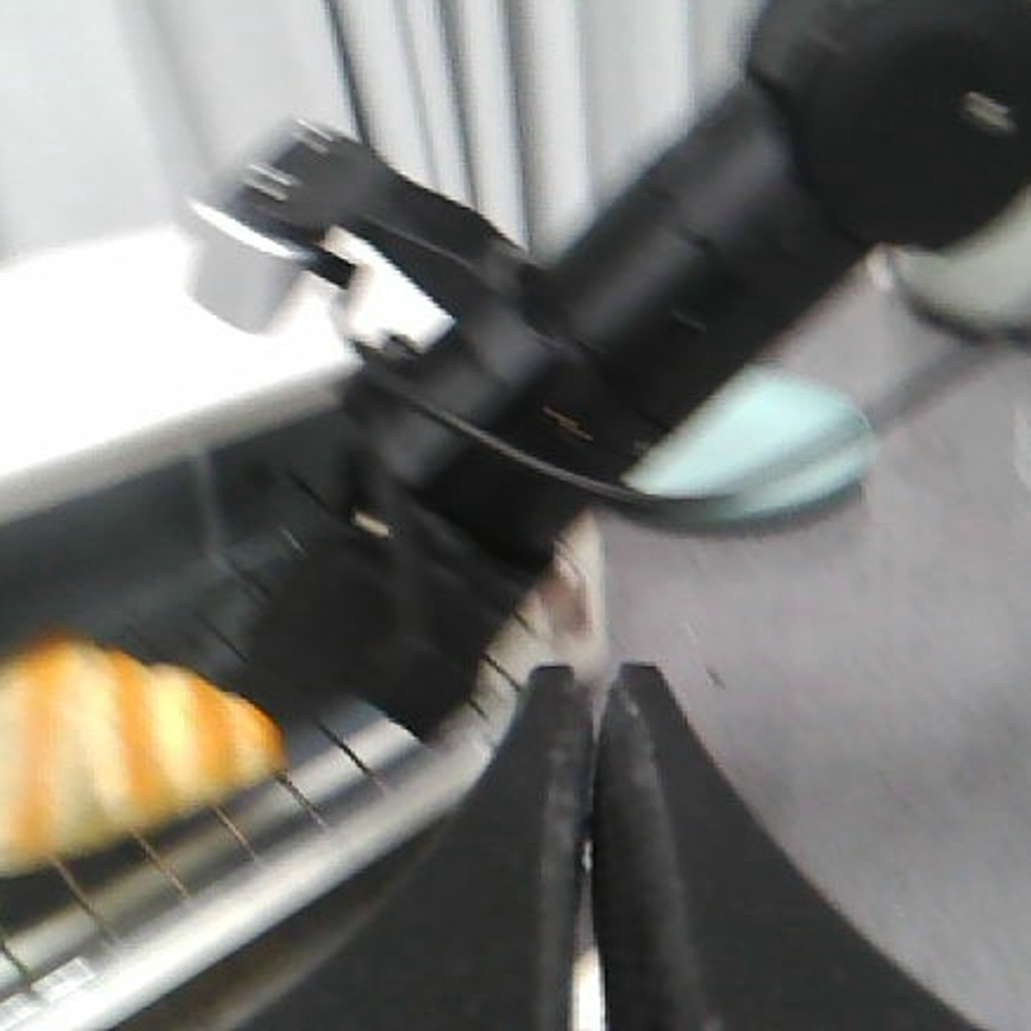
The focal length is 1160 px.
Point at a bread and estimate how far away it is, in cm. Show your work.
Location: (41, 754)
Edges: (15, 655), (78, 852)
Size in pixels = sqrt((78 - 15)**2 + (852 - 655)**2) = 207 px
Physical size ~ 6.5 cm
Depth = focal length * physical size / size in pixels = 1160 * 6.5 / 207 = 36.4 cm
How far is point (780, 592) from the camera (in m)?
0.618
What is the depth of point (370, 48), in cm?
70.8
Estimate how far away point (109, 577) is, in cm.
53.7
